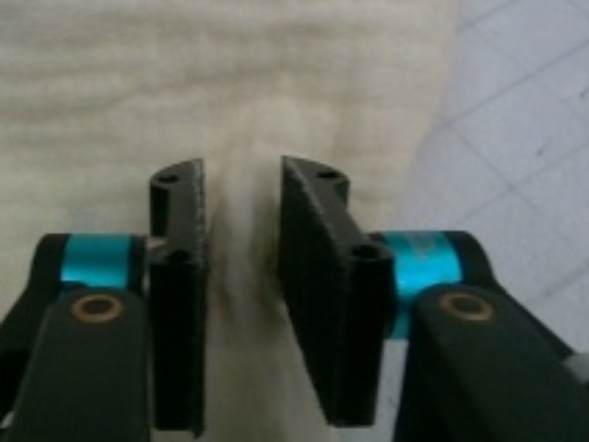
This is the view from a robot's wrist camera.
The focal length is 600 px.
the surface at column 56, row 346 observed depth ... 6.1 cm.
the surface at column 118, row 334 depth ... 6.4 cm.
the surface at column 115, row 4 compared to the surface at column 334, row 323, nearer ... The surface at column 334, row 323.
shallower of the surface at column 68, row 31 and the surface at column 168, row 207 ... The surface at column 168, row 207.
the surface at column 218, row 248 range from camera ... 10.6 cm.
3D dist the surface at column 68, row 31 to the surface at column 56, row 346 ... 10.0 cm.
